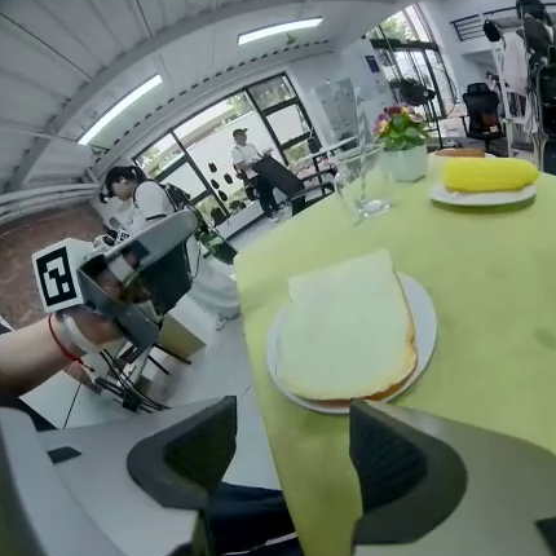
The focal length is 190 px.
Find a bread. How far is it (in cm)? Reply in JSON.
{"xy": [349, 354], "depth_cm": 15.0}
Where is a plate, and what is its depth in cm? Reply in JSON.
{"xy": [422, 308], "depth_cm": 14.0}
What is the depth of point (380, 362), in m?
0.132
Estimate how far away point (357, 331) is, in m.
0.160
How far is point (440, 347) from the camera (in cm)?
12.3
